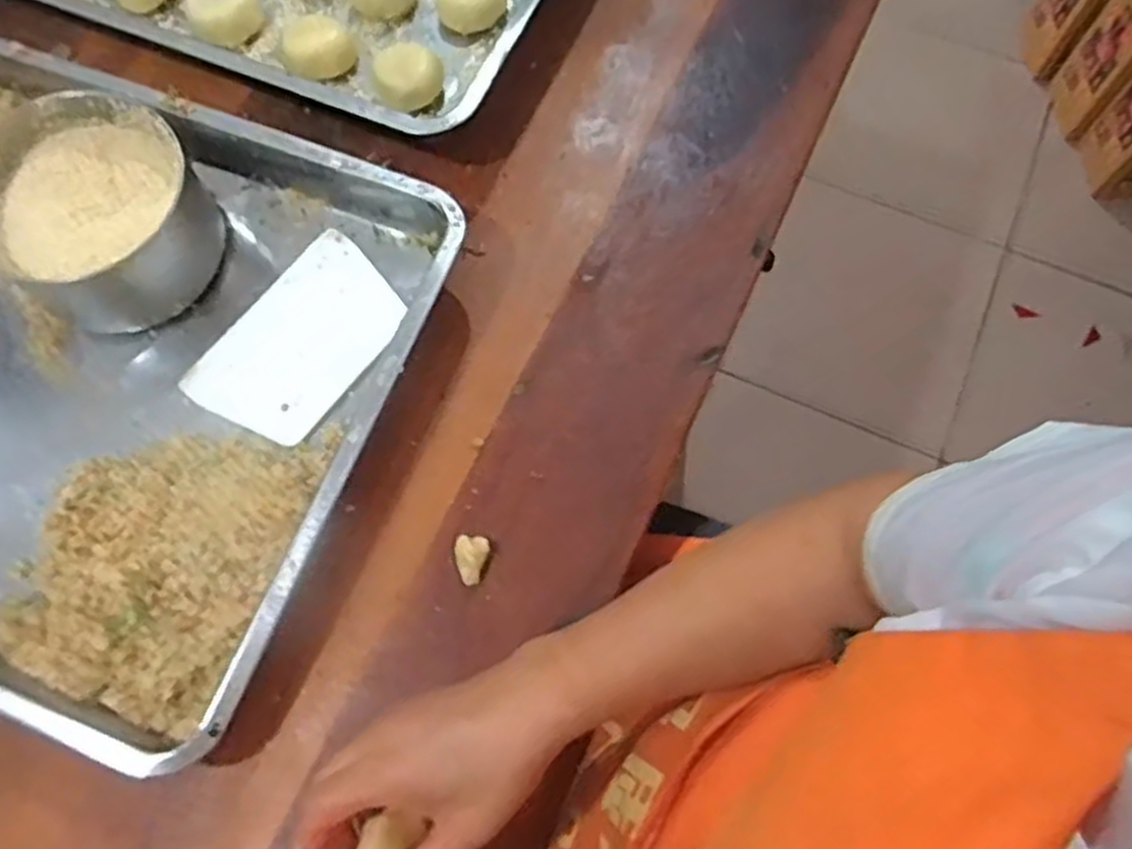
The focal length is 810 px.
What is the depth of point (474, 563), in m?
0.504
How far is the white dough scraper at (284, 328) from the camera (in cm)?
56.3
